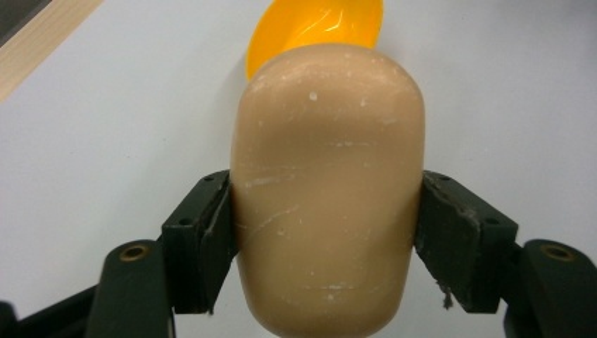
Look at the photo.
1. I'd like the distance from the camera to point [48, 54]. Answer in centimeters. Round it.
about 31cm
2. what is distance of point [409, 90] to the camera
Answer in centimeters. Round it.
about 8cm
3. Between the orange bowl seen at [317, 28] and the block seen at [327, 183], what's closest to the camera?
the block
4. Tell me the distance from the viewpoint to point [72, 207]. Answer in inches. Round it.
about 9in
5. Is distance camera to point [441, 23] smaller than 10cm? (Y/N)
N
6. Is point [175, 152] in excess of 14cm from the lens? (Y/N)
Y
